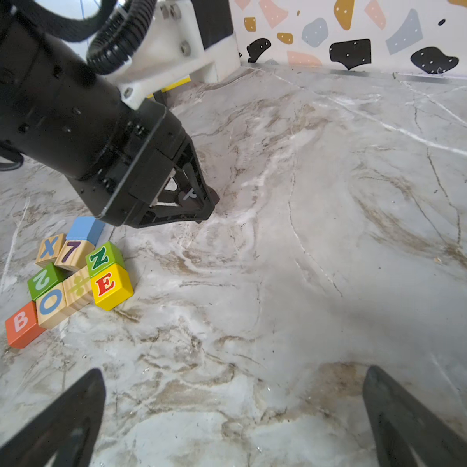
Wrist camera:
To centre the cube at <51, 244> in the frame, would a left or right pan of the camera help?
Left.
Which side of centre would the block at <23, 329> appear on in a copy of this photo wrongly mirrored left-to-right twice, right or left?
Left.
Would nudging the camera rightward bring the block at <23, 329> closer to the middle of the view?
No.
